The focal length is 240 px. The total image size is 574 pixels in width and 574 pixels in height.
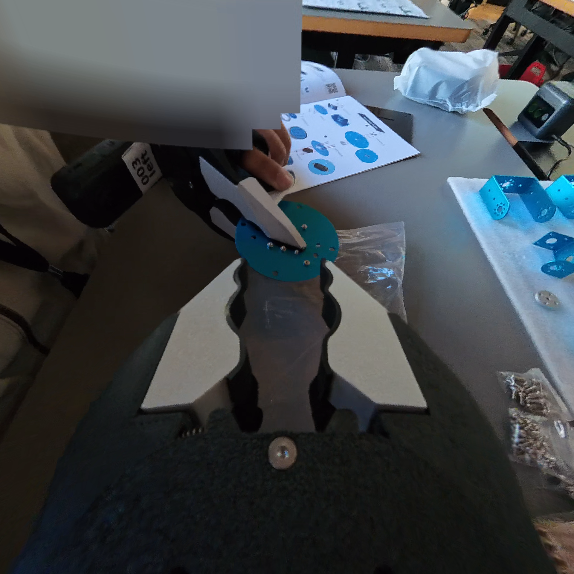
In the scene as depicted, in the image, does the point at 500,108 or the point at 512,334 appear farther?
the point at 500,108

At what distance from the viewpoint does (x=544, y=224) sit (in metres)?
0.31

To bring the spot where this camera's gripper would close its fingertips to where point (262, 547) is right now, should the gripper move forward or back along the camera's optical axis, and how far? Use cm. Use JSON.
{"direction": "back", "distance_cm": 11.4}

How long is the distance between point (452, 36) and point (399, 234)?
101.1 cm

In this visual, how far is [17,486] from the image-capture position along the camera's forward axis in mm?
162

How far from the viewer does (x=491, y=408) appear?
7.81 inches

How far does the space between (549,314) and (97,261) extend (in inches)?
18.48

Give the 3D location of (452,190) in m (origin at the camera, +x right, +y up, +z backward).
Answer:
(0.237, 0.138, -0.344)

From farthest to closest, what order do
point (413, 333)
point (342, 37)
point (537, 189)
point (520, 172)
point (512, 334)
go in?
point (342, 37) > point (520, 172) > point (537, 189) > point (512, 334) > point (413, 333)

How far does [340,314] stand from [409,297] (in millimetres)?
189

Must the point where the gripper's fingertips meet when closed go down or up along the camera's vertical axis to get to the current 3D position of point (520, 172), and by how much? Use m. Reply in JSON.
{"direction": "up", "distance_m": 0.162}

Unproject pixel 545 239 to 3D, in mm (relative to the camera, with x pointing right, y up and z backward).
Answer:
(300, 55, -280)

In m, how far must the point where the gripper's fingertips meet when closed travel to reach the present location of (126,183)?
0.16

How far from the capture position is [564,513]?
0.16 meters

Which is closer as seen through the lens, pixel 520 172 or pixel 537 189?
pixel 537 189

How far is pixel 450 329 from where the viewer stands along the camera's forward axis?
233mm

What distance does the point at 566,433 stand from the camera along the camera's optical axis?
0.18 metres

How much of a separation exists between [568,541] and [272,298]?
259 millimetres

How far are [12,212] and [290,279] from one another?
0.25m

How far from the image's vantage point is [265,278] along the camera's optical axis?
0.838ft

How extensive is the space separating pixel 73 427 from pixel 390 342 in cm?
23.4

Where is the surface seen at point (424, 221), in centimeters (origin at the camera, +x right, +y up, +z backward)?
(17.7, 8.5, -30.9)

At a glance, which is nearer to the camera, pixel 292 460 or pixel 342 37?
pixel 292 460

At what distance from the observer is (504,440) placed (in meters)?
0.19

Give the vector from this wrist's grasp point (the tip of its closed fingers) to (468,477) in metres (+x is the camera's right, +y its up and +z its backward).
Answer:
(0.038, -0.054, 0.103)

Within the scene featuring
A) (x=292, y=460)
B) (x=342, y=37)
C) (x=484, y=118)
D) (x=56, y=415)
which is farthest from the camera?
(x=342, y=37)

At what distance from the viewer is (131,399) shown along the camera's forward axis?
63 millimetres
